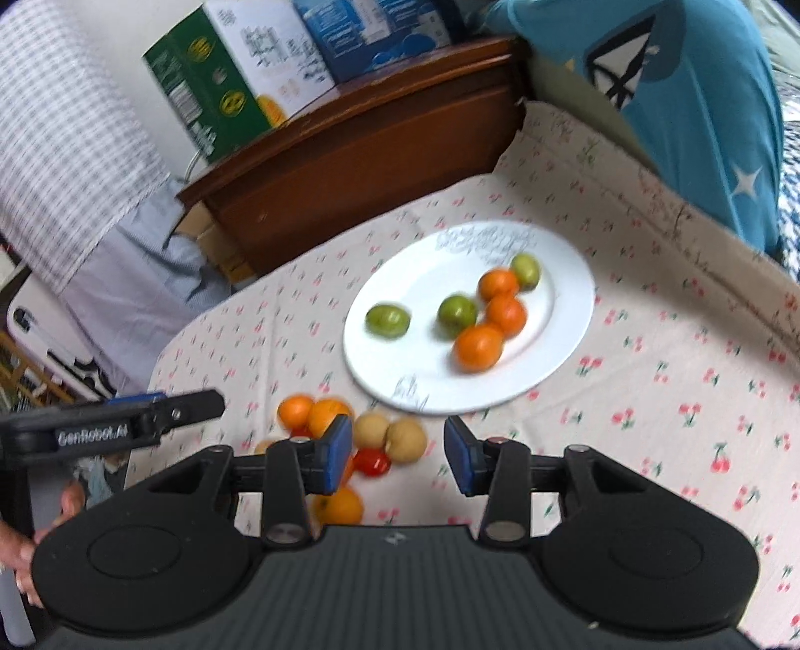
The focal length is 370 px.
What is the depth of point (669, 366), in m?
0.188
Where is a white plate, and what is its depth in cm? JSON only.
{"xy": [409, 373], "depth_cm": 26.7}
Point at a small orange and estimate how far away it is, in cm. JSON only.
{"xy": [501, 280], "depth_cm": 26.1}
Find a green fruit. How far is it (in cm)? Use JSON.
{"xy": [390, 321], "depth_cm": 29.1}
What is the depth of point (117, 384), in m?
0.725
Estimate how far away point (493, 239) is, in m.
0.329
